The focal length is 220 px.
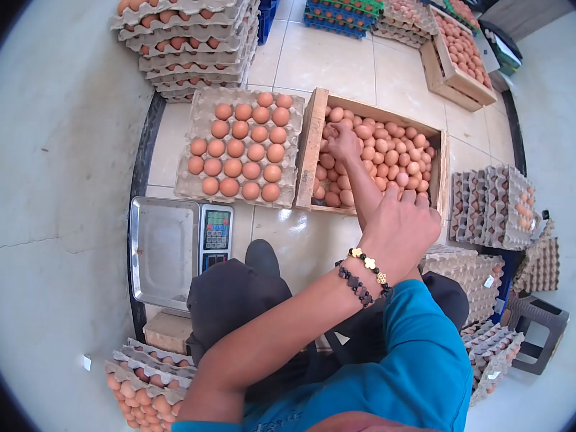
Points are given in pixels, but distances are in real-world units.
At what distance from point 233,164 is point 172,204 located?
225 millimetres

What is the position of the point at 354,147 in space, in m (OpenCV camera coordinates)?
(0.166, -0.171, 0.523)

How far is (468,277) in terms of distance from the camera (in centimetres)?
55.8

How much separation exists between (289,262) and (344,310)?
516 mm

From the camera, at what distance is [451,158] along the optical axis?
78.7cm

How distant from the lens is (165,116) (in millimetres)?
649

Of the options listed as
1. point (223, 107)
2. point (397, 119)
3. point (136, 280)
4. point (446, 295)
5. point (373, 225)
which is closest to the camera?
point (373, 225)

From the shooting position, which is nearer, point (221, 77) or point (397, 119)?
point (221, 77)

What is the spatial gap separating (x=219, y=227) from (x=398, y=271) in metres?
0.54

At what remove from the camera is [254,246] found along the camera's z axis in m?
0.68

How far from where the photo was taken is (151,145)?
63.8 centimetres

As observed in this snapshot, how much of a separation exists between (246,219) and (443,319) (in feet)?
2.39

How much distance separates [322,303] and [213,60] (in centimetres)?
56.7

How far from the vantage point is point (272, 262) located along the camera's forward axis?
0.66 m

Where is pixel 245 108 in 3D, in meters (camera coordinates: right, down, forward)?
(-0.110, -0.270, 0.507)

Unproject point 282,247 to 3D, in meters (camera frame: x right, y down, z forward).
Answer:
(-0.018, 0.100, 0.708)

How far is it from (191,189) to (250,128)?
0.706ft

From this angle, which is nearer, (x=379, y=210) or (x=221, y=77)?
(x=379, y=210)

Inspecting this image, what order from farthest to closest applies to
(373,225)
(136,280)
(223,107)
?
(136,280), (223,107), (373,225)

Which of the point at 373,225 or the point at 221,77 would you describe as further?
the point at 221,77

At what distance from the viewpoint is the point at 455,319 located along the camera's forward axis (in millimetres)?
324

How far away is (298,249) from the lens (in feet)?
2.35

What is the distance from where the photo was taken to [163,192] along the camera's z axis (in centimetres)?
68.2
